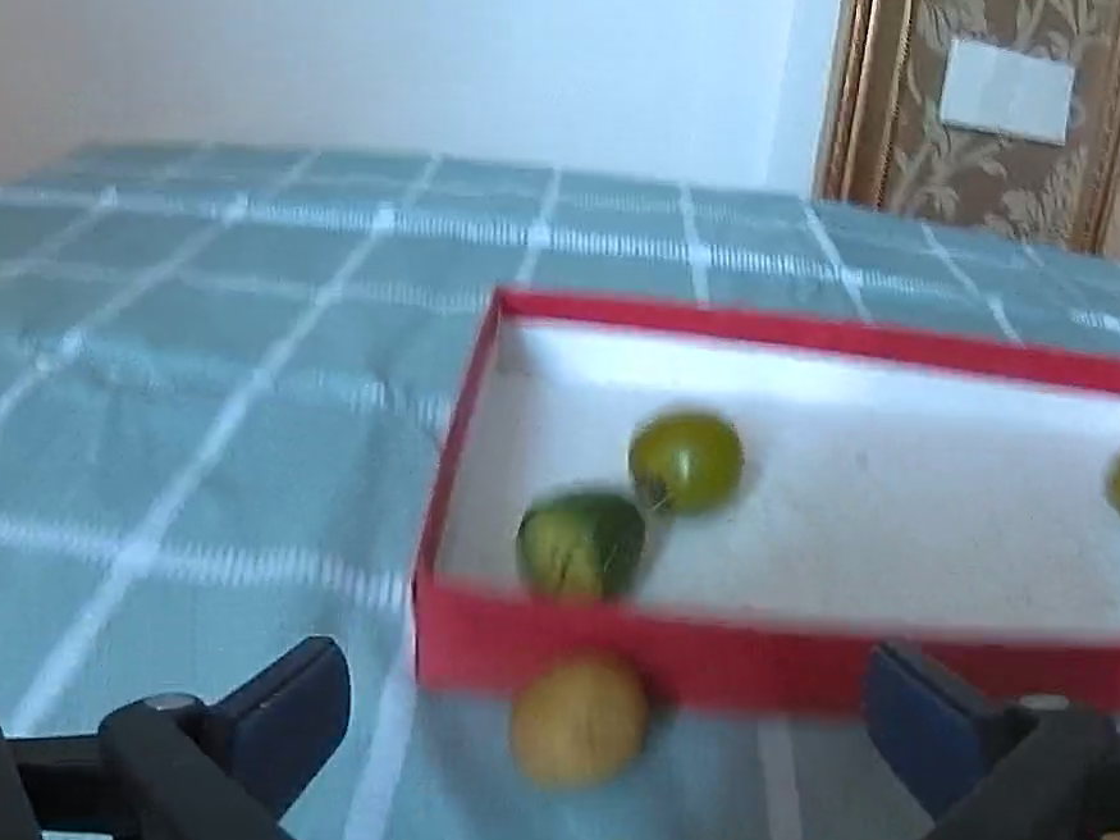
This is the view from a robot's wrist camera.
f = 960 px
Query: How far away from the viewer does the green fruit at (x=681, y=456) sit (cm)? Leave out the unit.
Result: 27.8
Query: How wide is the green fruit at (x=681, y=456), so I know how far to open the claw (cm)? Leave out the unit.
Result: 3.4
